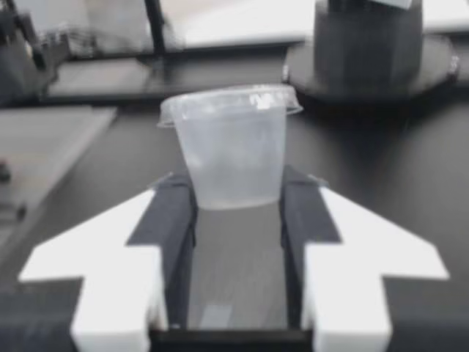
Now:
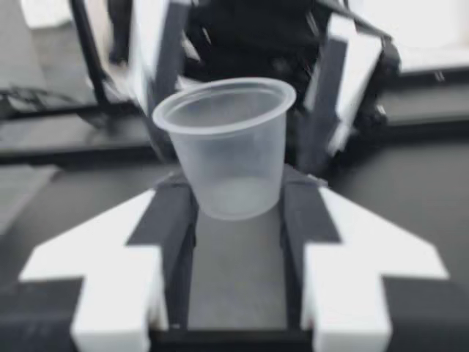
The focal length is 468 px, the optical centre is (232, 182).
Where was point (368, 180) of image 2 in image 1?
[435, 139]
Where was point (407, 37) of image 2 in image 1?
out of view
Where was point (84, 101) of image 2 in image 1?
[141, 47]
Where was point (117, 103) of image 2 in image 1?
[173, 52]
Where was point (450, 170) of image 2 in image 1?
out of view
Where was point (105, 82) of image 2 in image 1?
[163, 29]
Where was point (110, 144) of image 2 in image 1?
[169, 90]
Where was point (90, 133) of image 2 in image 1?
[147, 78]
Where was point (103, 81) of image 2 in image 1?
[162, 28]
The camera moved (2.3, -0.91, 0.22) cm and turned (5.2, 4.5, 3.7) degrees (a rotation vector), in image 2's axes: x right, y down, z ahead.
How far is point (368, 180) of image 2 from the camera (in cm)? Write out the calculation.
In image 1: (435, 139)
Lens distortion: small
Without the rotation = (435, 139) rotated by (-5.2, -4.5, -3.7) degrees = (390, 171)
Parallax in x = 390 - 368 = 22 px
Pixels from centre = 390 - 232 = 158 px
Depth = (focal length * move right - pixels from centre * move ahead) / parallax = (468 * 2.3 - 158 * 0.22) / 22 = (1076.4 - 34.76) / 22 = 1041.64 / 22 = 47.3 cm
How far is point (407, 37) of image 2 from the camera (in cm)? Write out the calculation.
In image 1: out of view, so can't triangulate
Estimated depth ~ 80.0 cm
